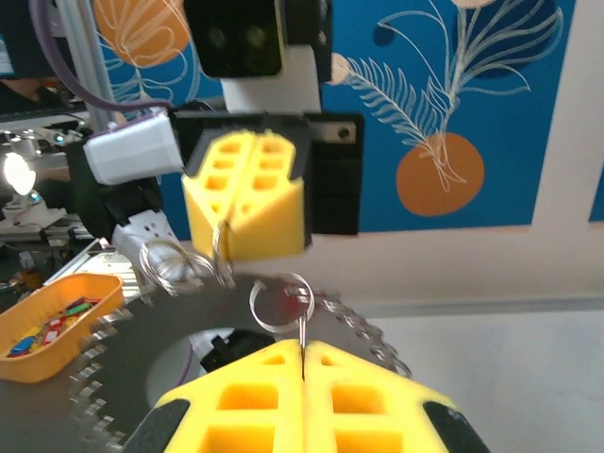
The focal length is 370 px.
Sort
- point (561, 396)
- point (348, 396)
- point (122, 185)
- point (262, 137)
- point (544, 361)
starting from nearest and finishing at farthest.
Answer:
1. point (348, 396)
2. point (262, 137)
3. point (122, 185)
4. point (561, 396)
5. point (544, 361)

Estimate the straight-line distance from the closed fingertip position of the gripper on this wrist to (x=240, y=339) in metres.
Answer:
0.382

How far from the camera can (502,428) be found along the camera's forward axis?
478mm

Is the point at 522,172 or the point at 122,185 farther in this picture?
the point at 522,172

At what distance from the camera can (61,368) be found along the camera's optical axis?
2.009 ft

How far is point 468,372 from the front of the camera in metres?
0.565

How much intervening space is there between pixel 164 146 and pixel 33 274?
2.635 metres

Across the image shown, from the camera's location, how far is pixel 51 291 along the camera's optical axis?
2.433 ft

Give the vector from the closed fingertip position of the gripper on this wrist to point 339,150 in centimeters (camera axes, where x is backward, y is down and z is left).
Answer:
(-10.5, -7.4, -2.0)

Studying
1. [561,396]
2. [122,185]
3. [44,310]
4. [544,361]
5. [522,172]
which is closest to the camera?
[122,185]

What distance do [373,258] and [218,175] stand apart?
645 millimetres

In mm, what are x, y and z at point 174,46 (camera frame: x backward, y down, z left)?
(-617, -301, 211)

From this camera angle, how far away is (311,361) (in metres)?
0.079

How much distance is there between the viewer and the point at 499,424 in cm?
48.3

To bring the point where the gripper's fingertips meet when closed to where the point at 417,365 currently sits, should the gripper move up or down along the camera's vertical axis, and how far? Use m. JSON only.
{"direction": "down", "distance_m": 0.187}

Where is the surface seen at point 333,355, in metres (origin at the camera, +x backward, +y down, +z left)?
(-0.082, 0.029, -0.007)

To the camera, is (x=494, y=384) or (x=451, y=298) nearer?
(x=494, y=384)

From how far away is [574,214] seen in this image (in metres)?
0.717

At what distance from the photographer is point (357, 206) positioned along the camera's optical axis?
0.668ft

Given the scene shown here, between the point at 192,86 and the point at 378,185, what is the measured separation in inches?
14.84

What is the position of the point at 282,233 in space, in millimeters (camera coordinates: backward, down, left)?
(-146, 3, 7)

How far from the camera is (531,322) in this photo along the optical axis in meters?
0.658

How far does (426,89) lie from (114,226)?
0.531 m

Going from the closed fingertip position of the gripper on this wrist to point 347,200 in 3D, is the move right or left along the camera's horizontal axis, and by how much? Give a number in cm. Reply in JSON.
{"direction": "right", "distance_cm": 2.5}

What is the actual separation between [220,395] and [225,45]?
0.499ft

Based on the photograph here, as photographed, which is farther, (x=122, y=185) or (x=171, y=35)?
(x=171, y=35)

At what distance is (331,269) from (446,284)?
248 millimetres
